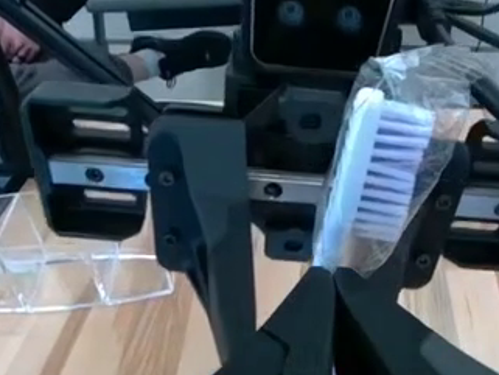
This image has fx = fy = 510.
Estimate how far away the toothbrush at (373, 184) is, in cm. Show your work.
Real size: about 1.8 cm
Endpoints: (334, 174), (412, 195)
Apparent size = sqrt((412 - 334)^2 + (195 - 174)^2) = 81 px
Distance = focal length * real size / apparent size = 510 * 1.8 / 81 = 11.3 cm
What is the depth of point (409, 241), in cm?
16.3
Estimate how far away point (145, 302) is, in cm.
43.7
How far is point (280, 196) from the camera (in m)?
0.177
